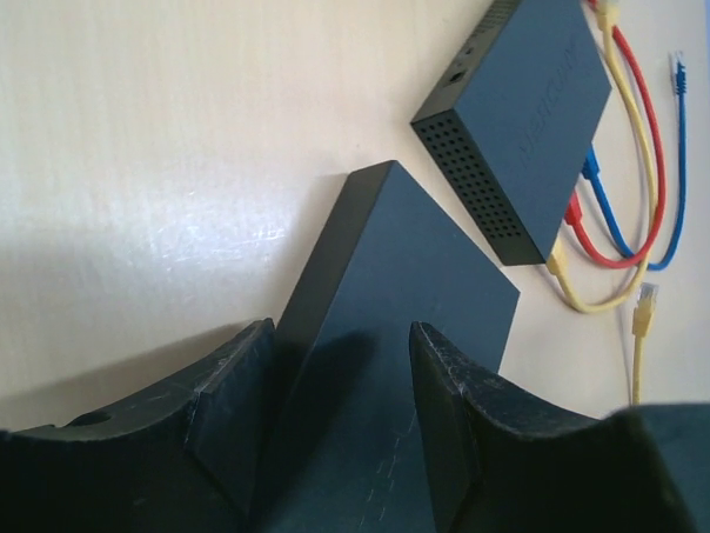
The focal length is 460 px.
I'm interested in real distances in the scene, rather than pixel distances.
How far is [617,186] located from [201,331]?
0.361 metres

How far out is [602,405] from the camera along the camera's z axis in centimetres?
33.4

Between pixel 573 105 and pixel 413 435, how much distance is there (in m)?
0.216

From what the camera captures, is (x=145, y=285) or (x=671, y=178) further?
(x=671, y=178)

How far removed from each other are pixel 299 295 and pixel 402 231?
0.139ft

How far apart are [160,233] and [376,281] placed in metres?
0.068

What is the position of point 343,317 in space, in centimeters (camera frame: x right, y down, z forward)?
(-0.3, 1.6, 14.1)

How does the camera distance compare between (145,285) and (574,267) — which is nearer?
(145,285)

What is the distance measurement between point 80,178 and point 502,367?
21.3cm

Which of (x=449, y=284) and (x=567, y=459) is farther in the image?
(x=449, y=284)

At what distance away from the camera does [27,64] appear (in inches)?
4.60

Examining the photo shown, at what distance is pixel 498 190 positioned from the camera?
213 millimetres

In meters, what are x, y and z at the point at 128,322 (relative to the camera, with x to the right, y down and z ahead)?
(-0.063, 0.016, 0.128)

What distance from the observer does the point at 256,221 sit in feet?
0.514

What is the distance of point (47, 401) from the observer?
0.115m

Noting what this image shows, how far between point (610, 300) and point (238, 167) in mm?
308

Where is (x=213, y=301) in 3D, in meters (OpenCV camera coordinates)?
(-0.045, 0.011, 0.145)

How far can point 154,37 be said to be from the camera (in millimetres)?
138

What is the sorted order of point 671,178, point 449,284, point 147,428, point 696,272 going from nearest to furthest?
point 147,428
point 449,284
point 671,178
point 696,272

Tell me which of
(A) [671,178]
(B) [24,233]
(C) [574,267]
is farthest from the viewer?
(A) [671,178]

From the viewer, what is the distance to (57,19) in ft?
0.400

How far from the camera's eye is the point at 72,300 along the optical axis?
12.0 centimetres

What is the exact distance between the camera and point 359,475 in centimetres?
14.0
